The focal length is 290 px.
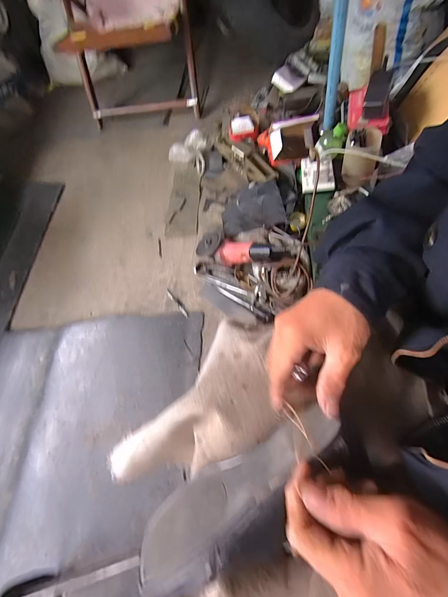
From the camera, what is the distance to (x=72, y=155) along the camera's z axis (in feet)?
3.752

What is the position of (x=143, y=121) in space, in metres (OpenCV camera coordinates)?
(-0.330, -0.743, 1.166)

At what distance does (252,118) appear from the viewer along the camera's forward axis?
0.972m

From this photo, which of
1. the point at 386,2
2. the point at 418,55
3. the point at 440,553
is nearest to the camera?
the point at 440,553

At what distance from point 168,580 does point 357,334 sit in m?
0.255

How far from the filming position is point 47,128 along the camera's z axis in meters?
1.224

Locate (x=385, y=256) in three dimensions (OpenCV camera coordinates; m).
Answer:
(0.150, -0.041, 0.260)

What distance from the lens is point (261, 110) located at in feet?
3.354

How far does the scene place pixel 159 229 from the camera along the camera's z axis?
98.1cm

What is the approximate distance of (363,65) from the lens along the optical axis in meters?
0.717

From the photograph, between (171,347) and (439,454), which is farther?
(171,347)

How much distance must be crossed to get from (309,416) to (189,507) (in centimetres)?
14.2

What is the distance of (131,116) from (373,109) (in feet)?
3.125

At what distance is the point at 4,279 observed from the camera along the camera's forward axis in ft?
3.136

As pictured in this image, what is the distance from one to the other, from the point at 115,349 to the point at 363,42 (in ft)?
3.381

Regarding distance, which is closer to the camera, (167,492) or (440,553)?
(440,553)

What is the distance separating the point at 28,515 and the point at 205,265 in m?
0.714

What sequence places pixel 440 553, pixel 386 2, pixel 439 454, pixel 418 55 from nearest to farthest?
1. pixel 440 553
2. pixel 439 454
3. pixel 386 2
4. pixel 418 55

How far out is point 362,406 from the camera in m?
0.325

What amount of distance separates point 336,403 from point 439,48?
873 millimetres

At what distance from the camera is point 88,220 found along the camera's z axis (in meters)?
1.021

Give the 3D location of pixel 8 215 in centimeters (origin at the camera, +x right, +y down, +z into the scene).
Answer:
(-69.0, -27.6, 95.6)

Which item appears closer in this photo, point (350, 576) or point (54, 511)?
point (350, 576)
